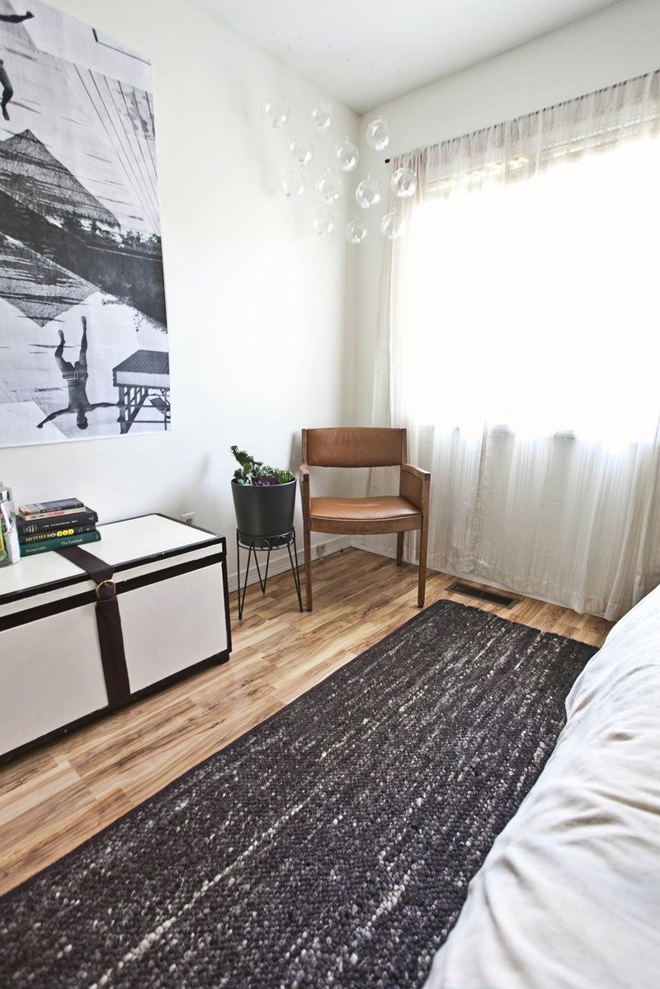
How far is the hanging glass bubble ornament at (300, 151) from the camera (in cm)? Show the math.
Endpoints: (302, 138), (302, 167)
Actual size ≈ 13.6 cm
Size in the image = 167 − 138 = 29 px
Focal length ≈ 490 px
Depth = focal length × actual size ÷ size in the image = 490 × 13.6 ÷ 29 = 229.8 cm
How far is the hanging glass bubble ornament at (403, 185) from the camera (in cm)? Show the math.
Endpoints: (403, 167), (403, 198)
Actual size ≈ 14.4 cm
Size in the image = 198 − 167 = 31 px
Depth = focal length × actual size ÷ size in the image = 490 × 14.4 ÷ 31 = 227.6 cm
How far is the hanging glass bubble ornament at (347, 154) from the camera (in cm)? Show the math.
Endpoints: (347, 140), (347, 172)
Actual size ≈ 14.5 cm
Size in the image = 172 − 140 = 32 px
Depth = focal length × actual size ÷ size in the image = 490 × 14.5 ÷ 32 = 222.0 cm
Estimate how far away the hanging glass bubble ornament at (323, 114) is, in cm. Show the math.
Endpoints: (323, 102), (323, 131)
Actual size ≈ 12.6 cm
Size in the image = 131 − 102 = 29 px
Depth = focal length × actual size ÷ size in the image = 490 × 12.6 ÷ 29 = 212.9 cm
